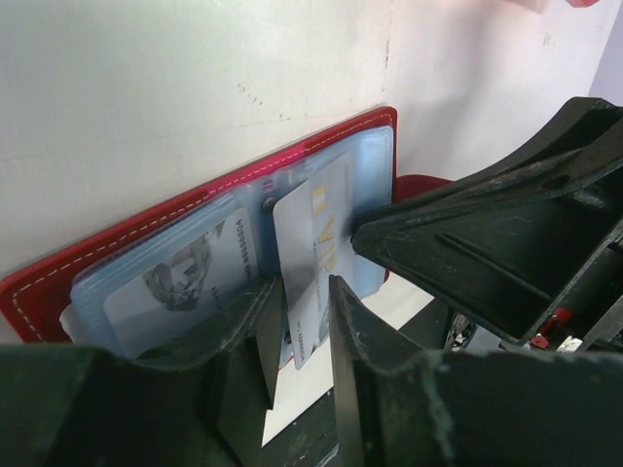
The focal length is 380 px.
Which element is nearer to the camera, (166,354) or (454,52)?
(166,354)

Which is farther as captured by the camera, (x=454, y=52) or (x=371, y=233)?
(x=454, y=52)

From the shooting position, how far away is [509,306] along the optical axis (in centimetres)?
15.5

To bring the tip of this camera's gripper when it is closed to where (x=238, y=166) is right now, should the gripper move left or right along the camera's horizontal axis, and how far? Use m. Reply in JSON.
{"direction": "left", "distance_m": 0.021}

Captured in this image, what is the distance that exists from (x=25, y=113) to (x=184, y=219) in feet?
0.147

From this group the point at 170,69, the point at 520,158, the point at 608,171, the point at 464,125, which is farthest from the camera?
the point at 464,125

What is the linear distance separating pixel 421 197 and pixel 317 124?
0.058m

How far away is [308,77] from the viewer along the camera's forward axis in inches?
5.28

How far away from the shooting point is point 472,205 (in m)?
0.147

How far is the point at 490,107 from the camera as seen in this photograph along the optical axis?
0.272 m

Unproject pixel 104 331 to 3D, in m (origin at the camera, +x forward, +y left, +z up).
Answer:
(0.101, 0.056, -0.025)

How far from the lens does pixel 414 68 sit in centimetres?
18.2

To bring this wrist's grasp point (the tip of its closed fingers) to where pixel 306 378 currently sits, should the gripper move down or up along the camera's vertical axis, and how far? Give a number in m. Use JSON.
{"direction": "down", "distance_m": 0.062}

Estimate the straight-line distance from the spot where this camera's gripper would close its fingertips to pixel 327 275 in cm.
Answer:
2.6

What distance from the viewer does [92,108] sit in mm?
88

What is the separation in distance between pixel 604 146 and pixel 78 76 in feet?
0.547

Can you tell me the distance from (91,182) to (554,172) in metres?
0.155

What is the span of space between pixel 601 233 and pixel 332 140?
0.105 metres

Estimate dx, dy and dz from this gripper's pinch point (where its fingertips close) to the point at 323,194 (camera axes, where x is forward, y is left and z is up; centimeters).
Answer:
(0.1, -0.8, 3.3)

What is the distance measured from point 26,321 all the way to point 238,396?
0.063 metres

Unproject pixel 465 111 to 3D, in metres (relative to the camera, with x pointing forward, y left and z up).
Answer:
(0.242, -0.096, 0.081)

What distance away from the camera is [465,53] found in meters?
0.215

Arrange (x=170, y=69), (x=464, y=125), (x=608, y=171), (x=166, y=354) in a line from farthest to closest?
(x=464, y=125) → (x=608, y=171) → (x=170, y=69) → (x=166, y=354)

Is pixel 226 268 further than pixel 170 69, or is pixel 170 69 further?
pixel 226 268

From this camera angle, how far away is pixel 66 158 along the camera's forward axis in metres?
0.087

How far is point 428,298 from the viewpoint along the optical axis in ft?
1.042

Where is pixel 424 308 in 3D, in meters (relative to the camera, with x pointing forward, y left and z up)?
(0.318, -0.091, -0.060)
